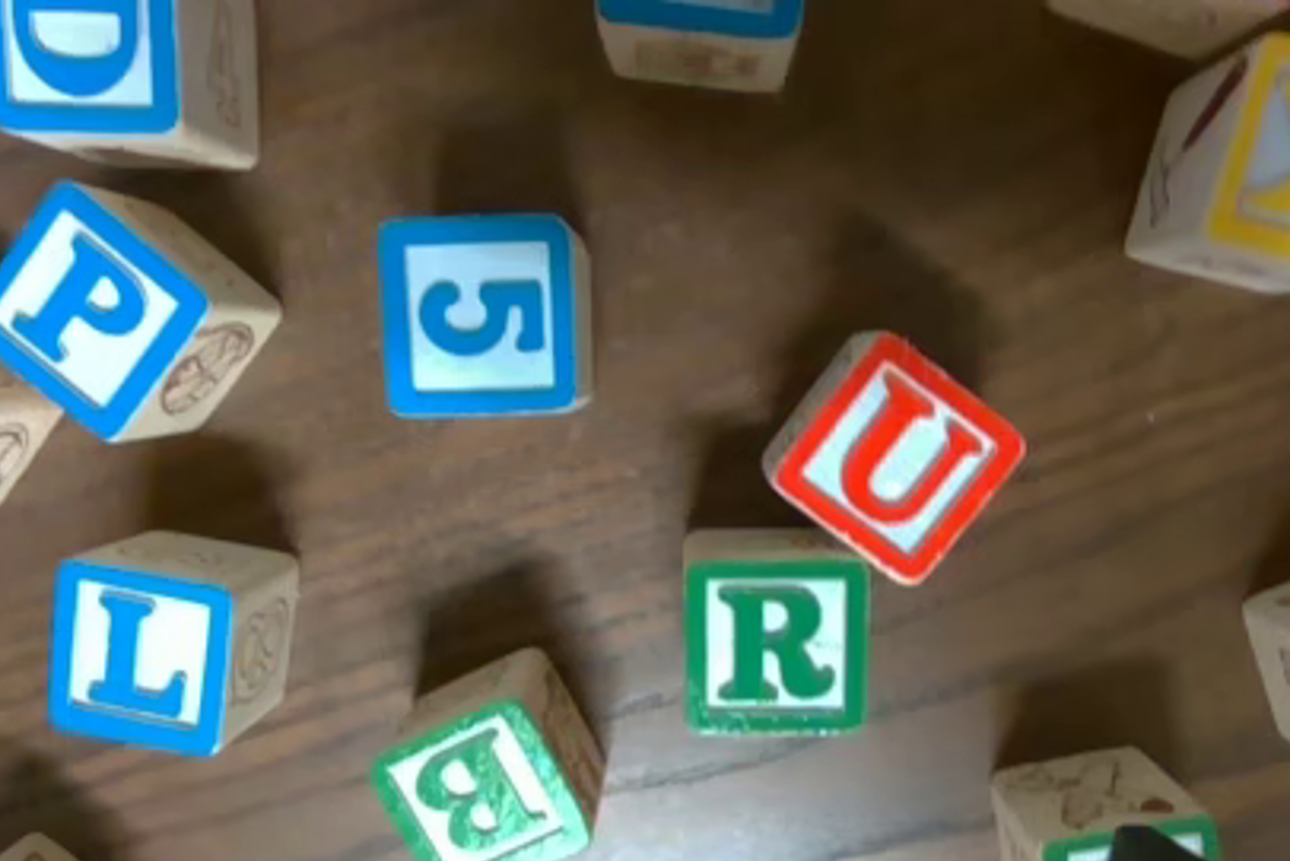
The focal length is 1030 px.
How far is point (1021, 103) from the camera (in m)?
0.18
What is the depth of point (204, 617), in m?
0.17
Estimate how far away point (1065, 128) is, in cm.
18.1
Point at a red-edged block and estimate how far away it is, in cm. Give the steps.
Pixel: (891, 455)
Edge pixels: (812, 393), (970, 516)
Apparent span = sqrt((970 - 812)^2 + (516 - 393)^2) = 200 px
Real span: about 3.2 cm
Depth = focal length * real span / apparent span = 1030 * 3.2 / 200 = 16.5 cm
